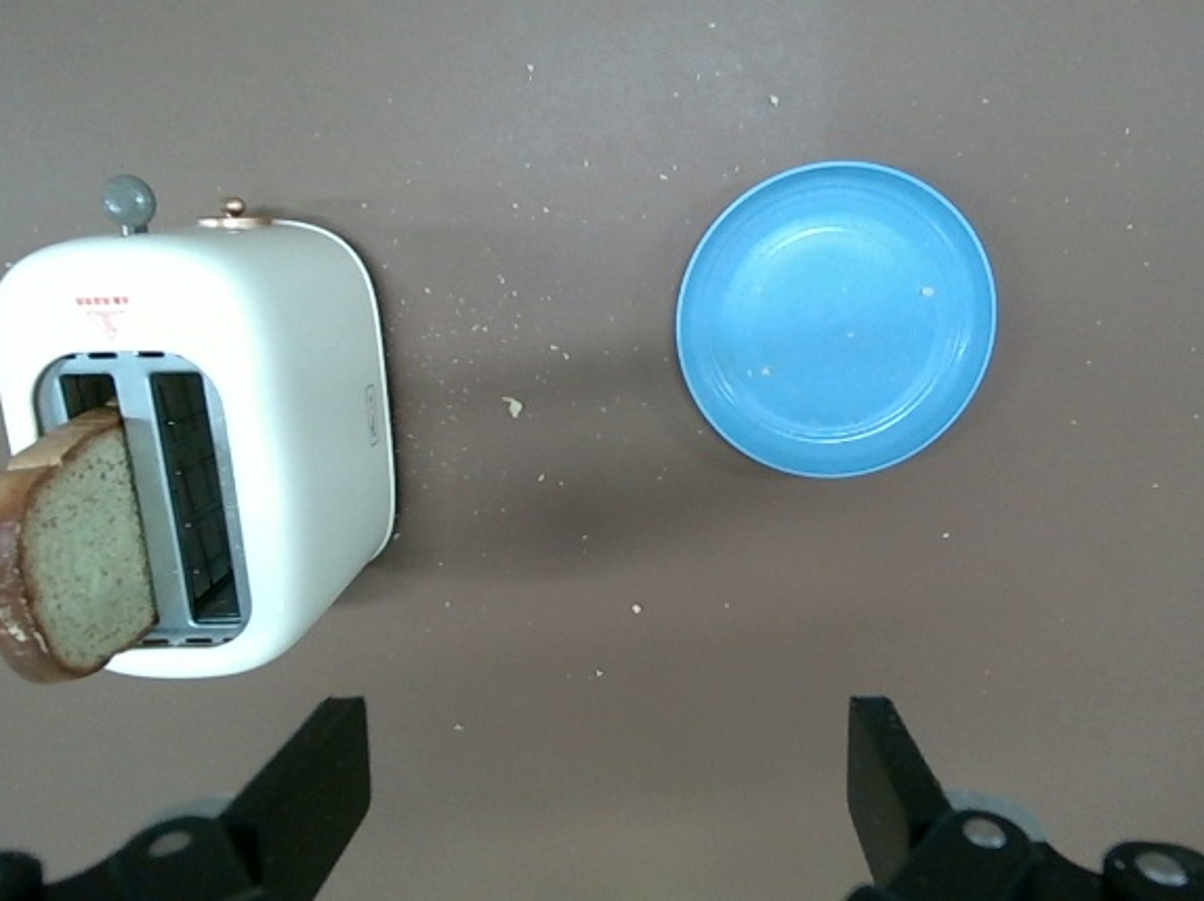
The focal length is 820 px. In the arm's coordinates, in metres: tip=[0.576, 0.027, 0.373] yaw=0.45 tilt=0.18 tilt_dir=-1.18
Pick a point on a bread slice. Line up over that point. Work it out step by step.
Bread slice: at (70, 597)
Going straight down, the gripper lands at: (652, 344)
Error right in the image ≈ -0.246 m
Error up in the image ≈ -0.063 m
Image right, in the arm's axes = (cos(yaw), sin(yaw)) = (cos(0.45), sin(0.45)) = (0.900, 0.435)
Image up, in the arm's axes = (-sin(yaw), cos(yaw)) = (-0.435, 0.900)
Move = error right × image right + error up × image up = -0.246 × (0.900, 0.435) + (-0.063) × (-0.435, 0.900) = (-0.194, -0.164) m
New position = tip + move = (0.576, 0.027) + (-0.194, -0.164) = (0.382, -0.137) m
Length of the move = √((-0.194)² + (-0.164)²) = 0.254 m
Lined up before the move (within 0.02 m)? 0.254 ≥ 0.02, so no
